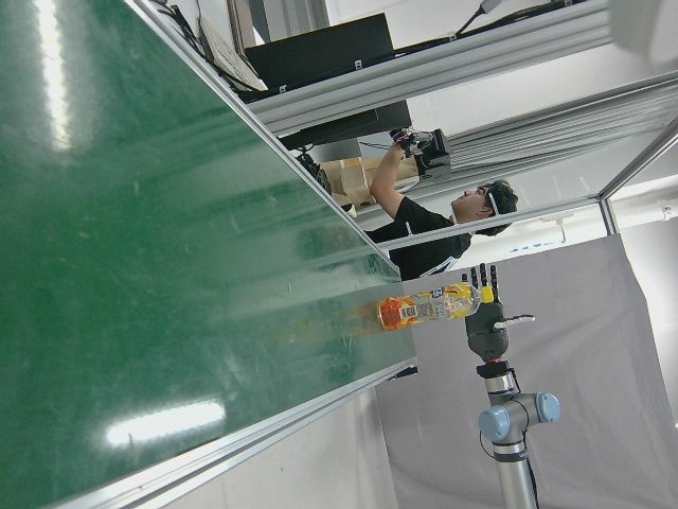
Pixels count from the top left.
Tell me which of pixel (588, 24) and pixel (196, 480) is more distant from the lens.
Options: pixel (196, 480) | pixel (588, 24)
pixel (588, 24)
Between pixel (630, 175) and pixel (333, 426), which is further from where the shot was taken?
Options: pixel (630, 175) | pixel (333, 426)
pixel (630, 175)
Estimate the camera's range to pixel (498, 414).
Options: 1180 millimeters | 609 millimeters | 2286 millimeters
1180 millimeters
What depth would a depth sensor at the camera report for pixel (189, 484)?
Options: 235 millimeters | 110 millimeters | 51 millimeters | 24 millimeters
235 millimeters
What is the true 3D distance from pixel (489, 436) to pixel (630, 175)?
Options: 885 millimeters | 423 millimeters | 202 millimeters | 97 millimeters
885 millimeters
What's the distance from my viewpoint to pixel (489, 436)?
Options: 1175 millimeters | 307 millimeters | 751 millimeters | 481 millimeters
1175 millimeters
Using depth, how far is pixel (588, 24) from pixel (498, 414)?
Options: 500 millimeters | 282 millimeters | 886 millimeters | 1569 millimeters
886 millimeters
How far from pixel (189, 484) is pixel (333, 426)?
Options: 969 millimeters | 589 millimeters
969 millimeters
